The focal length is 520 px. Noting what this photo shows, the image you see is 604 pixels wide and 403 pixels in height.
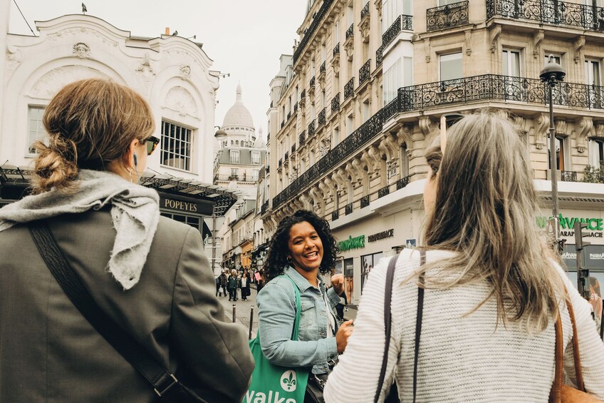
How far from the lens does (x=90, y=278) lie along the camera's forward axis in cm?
158

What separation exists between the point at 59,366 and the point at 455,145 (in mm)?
1414

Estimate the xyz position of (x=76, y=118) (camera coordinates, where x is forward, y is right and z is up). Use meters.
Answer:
(1.76, -0.76, 0.28)

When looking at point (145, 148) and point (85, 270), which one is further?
point (145, 148)

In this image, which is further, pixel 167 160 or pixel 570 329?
pixel 167 160

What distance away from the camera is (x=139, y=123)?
6.06 ft

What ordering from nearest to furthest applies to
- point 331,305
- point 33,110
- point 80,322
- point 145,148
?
point 80,322
point 145,148
point 331,305
point 33,110

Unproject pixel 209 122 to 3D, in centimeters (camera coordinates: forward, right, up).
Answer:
(2189, -387, 332)

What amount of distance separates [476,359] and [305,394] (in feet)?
5.55

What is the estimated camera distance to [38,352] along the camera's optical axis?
1570mm

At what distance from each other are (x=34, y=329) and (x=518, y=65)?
2303 centimetres

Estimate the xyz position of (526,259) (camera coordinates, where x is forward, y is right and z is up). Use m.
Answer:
(1.58, 0.68, -0.18)

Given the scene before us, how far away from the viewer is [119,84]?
1869mm

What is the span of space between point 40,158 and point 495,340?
5.10ft

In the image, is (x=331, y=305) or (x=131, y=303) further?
(x=331, y=305)

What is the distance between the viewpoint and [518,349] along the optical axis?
156 centimetres

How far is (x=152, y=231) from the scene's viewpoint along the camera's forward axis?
1641 mm

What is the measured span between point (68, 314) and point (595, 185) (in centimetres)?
2281

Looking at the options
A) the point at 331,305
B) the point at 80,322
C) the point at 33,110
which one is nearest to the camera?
the point at 80,322

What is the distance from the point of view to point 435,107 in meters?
21.3

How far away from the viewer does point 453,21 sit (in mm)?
21703

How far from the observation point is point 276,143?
50656mm

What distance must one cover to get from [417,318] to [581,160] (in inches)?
906
